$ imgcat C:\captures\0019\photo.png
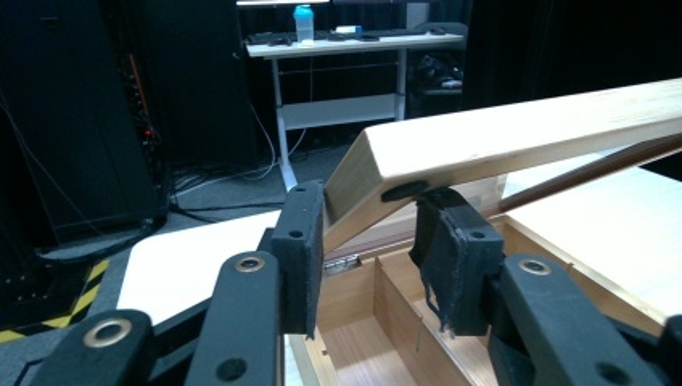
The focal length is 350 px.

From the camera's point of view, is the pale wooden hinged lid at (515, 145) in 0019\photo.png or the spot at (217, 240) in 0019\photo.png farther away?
I think the spot at (217, 240) in 0019\photo.png.
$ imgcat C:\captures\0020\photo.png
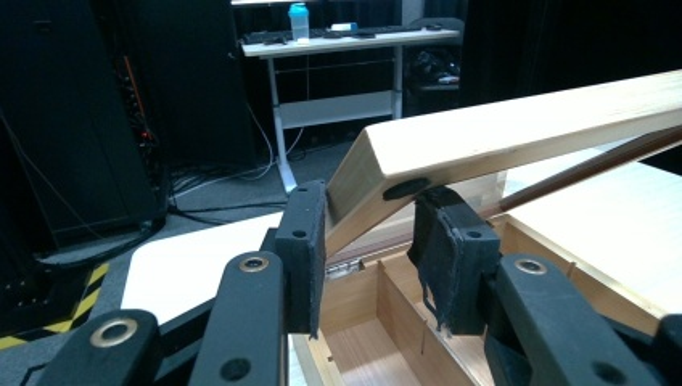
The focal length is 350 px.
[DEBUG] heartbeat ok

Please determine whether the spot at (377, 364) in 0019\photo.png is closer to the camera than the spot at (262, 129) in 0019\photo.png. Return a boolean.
True
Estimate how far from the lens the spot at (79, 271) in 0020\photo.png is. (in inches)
52.9in, roughly.
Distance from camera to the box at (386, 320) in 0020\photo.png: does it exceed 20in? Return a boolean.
False
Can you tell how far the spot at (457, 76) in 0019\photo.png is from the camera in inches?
81.5in or so.
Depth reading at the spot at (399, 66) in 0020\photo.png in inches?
Depth: 74.4in.
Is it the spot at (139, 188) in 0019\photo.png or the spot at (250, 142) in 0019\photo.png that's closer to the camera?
The spot at (139, 188) in 0019\photo.png.
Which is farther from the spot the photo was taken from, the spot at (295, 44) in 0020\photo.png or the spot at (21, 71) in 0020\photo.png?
The spot at (295, 44) in 0020\photo.png is further.
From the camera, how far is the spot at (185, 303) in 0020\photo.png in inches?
The spot at (185, 303) in 0020\photo.png sits about 14.1in away.
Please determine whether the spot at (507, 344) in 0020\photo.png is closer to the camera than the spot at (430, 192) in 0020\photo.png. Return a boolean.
True
